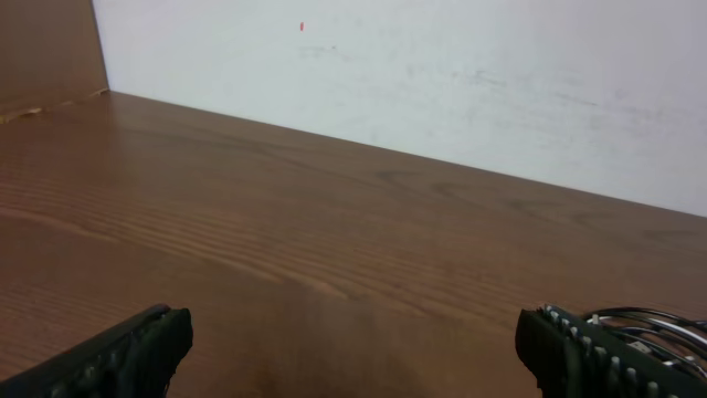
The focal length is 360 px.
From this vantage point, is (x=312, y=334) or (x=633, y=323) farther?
(x=633, y=323)

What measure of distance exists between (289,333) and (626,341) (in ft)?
0.997

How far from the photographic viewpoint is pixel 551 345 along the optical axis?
0.288ft

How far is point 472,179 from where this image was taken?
57.0 cm

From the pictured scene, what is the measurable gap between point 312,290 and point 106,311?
160 millimetres

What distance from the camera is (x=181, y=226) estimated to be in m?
0.369

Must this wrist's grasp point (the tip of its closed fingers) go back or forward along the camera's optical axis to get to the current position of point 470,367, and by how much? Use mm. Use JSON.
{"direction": "forward", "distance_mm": 186}

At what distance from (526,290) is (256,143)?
42.2 cm

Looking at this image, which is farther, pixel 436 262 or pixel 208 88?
pixel 208 88

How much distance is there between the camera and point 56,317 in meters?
0.261

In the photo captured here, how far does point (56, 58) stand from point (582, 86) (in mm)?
796

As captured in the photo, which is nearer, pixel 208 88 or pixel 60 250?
pixel 60 250

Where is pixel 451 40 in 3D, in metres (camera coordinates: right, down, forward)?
(0.139, -0.232, 0.522)

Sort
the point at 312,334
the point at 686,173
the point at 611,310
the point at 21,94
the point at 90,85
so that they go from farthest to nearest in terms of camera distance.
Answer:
1. the point at 90,85
2. the point at 686,173
3. the point at 21,94
4. the point at 611,310
5. the point at 312,334

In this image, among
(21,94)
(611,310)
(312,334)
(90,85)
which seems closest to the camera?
(312,334)

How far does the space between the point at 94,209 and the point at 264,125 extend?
0.310m

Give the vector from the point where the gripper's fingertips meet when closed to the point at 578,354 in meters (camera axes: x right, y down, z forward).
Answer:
(0.050, 0.000, -0.018)

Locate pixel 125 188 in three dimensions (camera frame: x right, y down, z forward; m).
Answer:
(-0.264, -0.013, 0.408)

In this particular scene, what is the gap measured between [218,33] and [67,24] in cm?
22.7

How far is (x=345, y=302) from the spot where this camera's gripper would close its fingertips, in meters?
0.229

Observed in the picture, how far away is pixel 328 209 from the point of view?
437mm

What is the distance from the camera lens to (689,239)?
0.517 metres

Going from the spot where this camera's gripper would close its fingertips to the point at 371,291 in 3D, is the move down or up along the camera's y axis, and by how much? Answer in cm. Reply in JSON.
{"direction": "down", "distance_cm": 5.1}

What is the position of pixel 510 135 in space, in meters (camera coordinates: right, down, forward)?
(0.248, -0.103, 0.575)

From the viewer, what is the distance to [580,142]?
0.563 meters

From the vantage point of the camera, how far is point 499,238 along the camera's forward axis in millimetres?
441

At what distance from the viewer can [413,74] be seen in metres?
0.554
